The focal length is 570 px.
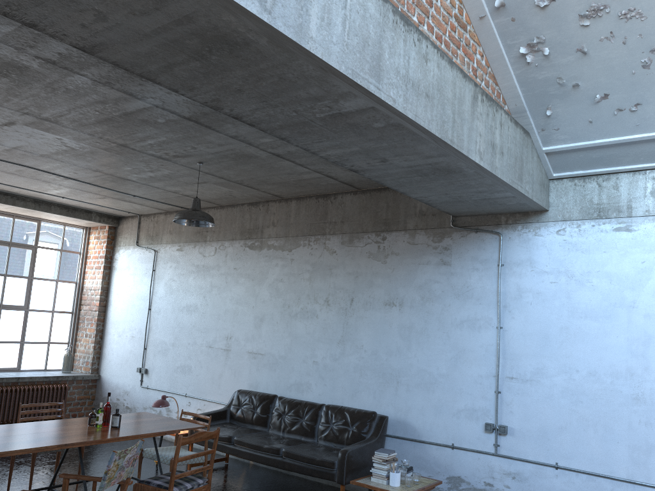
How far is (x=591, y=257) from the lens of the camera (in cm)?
583

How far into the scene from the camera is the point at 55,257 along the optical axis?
11070 millimetres

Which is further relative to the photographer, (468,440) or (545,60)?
(468,440)

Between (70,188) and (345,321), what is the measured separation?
4.88 meters

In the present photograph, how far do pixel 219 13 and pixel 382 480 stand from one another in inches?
193

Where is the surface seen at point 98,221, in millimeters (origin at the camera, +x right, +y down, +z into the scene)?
(-4397, -460, 10878)

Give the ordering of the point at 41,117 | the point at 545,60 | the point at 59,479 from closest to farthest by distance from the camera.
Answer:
1. the point at 545,60
2. the point at 41,117
3. the point at 59,479

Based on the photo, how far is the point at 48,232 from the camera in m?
11.0

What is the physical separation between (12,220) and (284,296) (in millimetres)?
5735

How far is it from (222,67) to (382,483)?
452cm

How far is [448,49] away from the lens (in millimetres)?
4516

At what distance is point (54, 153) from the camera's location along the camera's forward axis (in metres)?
6.92

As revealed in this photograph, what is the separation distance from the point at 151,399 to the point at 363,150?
7089 mm

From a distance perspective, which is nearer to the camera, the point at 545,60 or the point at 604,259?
the point at 545,60

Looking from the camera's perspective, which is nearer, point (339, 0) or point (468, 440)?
point (339, 0)

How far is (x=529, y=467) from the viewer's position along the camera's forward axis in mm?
5881

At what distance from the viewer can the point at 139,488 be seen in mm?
5102

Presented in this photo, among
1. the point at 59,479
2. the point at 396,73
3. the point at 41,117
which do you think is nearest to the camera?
the point at 396,73

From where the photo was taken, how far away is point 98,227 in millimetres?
11374

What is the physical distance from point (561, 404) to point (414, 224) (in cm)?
267

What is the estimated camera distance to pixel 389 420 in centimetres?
694

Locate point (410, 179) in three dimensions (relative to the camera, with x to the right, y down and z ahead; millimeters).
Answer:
(774, -614, 5260)

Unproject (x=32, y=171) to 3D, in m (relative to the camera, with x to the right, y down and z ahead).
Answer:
(-4.12, -1.03, 7.94)
